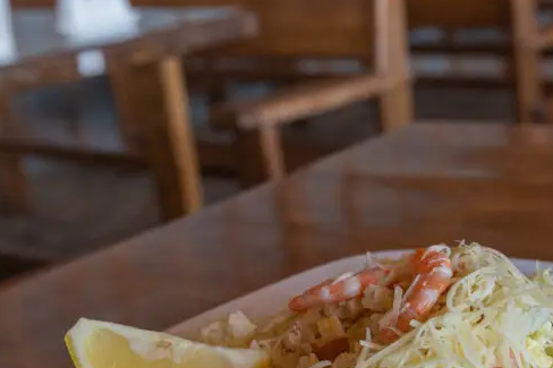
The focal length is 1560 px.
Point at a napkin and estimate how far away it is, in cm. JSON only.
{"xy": [94, 11], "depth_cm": 171.2}
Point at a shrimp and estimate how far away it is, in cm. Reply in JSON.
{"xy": [420, 290], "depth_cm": 62.7}
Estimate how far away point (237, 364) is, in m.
0.628
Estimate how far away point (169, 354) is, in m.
0.633
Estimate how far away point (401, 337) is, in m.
0.612
